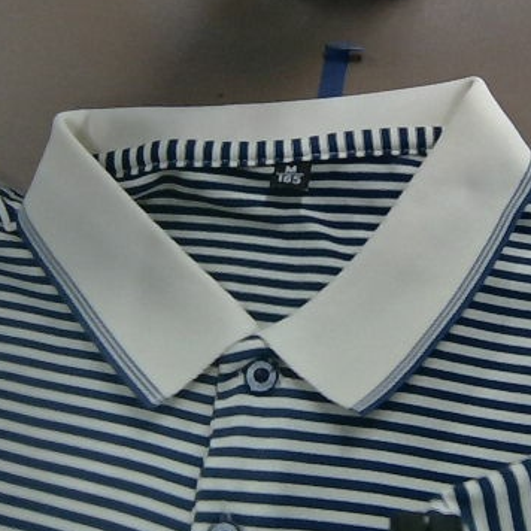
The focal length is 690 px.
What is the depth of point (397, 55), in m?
0.28
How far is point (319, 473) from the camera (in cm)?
22.1
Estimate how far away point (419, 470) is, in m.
0.22
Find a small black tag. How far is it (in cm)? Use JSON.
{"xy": [291, 176], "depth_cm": 25.6}
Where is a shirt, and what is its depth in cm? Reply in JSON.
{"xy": [321, 318], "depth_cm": 23.7}
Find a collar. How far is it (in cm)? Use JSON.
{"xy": [158, 316], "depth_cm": 23.9}
